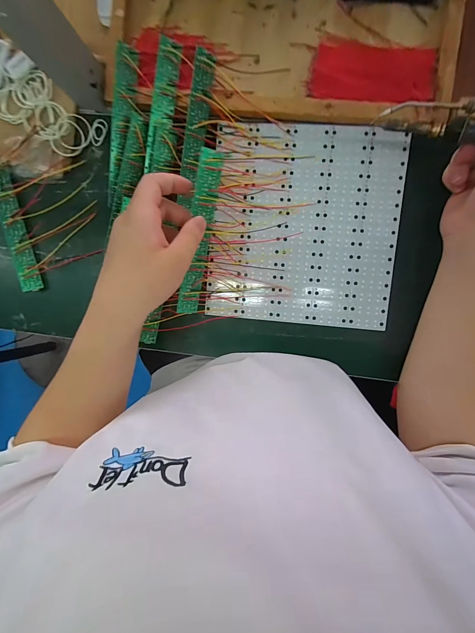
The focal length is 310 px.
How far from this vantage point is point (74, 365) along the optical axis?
0.312 meters

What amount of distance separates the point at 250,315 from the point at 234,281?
4.9cm

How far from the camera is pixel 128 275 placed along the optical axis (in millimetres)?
284

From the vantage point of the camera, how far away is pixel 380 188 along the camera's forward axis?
365 millimetres

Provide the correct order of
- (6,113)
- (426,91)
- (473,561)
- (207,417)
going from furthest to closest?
(6,113)
(426,91)
(207,417)
(473,561)

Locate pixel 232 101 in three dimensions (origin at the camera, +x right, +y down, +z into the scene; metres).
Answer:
(-0.006, -0.251, 0.356)

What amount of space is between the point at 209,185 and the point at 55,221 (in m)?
0.237

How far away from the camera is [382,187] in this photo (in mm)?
365

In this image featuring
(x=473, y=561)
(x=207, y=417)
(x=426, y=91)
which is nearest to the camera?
(x=473, y=561)

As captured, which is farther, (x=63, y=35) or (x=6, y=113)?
(x=6, y=113)

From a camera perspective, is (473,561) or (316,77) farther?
(316,77)

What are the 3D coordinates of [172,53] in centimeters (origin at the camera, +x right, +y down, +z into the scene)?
(-7.2, -29.1, 33.7)

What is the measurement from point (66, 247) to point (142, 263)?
20.1 cm

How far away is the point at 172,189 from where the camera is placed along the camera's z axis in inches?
12.12

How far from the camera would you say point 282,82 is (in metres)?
0.364

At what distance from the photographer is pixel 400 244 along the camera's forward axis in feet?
1.190

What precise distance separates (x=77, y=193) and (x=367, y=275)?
39.2 centimetres

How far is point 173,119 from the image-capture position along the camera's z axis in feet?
1.197

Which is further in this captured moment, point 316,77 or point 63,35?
point 316,77

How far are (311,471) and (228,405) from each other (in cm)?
9.9

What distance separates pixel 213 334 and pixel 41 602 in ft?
0.963

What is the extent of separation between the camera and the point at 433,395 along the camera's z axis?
1.160 ft

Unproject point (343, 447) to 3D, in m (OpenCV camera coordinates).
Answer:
(0.090, 0.111, 0.257)
